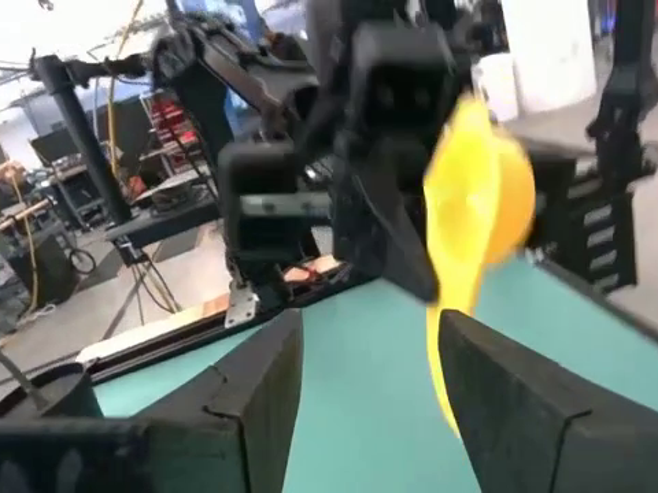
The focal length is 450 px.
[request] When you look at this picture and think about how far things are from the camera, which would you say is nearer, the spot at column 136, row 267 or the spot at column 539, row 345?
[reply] The spot at column 539, row 345.
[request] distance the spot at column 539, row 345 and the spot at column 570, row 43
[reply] Approx. 163.6 inches.
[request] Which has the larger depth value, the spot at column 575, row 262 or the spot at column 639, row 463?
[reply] The spot at column 575, row 262.
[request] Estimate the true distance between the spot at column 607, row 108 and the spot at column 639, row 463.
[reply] Approx. 31.6 inches.
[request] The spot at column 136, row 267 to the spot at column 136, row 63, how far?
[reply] Approx. 21.2 inches.
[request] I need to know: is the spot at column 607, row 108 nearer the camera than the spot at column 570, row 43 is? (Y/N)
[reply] Y.
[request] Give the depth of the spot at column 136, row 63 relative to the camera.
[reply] Approx. 45.4 inches.
